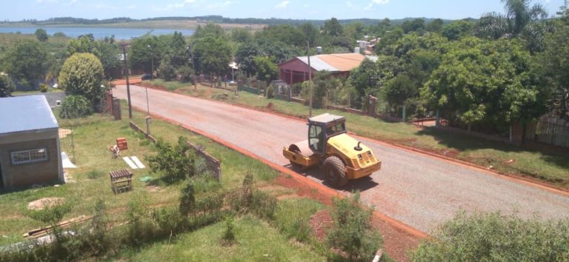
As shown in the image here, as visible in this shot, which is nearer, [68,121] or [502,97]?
[502,97]

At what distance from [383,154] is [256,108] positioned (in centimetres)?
1806

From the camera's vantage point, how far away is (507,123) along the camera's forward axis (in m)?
20.0

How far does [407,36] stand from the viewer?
4025cm

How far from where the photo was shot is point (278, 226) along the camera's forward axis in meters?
12.8

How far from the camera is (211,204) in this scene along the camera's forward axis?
13211 mm

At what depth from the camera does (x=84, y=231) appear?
36.0 feet

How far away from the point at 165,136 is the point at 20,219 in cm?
1307

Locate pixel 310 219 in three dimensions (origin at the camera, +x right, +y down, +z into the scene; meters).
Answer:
(0.78, 2.62, 12.91)

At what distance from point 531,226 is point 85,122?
31.9 m

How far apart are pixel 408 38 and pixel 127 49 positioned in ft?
183

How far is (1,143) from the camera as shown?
56.3ft

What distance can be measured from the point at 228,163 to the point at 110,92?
26.5 metres

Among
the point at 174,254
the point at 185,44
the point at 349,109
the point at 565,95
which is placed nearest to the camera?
the point at 174,254

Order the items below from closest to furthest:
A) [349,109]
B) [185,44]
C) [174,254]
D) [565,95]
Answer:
1. [174,254]
2. [565,95]
3. [349,109]
4. [185,44]

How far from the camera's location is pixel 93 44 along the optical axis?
7100cm

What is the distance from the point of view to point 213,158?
17125 millimetres

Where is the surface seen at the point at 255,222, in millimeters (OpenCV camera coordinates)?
(-893, 2793, 13312)

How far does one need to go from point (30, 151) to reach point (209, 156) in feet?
24.0

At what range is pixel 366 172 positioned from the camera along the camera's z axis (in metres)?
15.8

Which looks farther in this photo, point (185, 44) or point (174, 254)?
point (185, 44)

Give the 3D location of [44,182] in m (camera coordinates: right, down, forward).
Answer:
(-9.93, 2.13, 18.02)

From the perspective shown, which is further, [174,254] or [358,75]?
[358,75]
